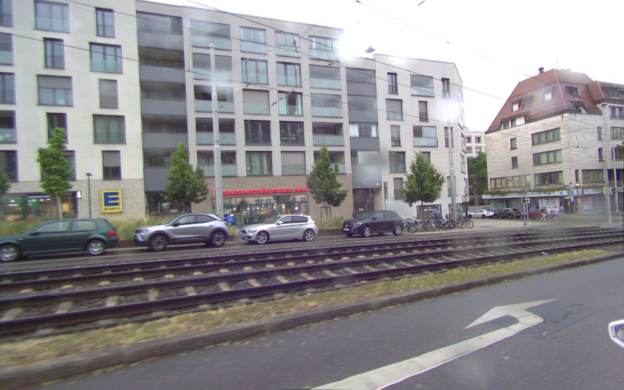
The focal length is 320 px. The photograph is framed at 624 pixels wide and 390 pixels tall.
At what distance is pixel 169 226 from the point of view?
13.9 meters

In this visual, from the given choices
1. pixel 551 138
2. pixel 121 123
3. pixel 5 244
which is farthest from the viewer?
pixel 551 138

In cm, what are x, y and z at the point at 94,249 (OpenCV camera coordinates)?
(-850, 194, 1239)

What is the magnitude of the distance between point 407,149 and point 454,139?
6966mm

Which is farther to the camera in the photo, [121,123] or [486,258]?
[121,123]

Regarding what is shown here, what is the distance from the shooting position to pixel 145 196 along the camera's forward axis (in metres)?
28.9

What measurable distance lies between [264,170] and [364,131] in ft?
43.5

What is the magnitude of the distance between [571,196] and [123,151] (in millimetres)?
59311

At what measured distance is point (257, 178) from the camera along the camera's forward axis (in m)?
30.6

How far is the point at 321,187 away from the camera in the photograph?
24.0m

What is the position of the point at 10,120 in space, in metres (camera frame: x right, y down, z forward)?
(-26.10, -6.37, 27.47)

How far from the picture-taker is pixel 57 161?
591 inches

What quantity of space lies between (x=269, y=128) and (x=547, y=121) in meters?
44.5

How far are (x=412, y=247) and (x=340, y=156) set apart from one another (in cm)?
2336

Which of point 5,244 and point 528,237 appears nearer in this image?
point 5,244

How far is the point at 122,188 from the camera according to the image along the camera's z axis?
26685mm

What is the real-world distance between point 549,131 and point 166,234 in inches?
2239

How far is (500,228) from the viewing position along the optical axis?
19626mm

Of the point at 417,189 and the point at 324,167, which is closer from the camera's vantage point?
the point at 324,167

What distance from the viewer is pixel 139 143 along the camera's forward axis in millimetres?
27210

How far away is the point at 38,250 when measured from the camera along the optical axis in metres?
11.5

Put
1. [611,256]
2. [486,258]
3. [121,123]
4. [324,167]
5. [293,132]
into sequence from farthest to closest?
[293,132] > [121,123] > [324,167] > [611,256] > [486,258]

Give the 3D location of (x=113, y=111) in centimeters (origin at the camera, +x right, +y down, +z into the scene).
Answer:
(-1677, -684, 2669)
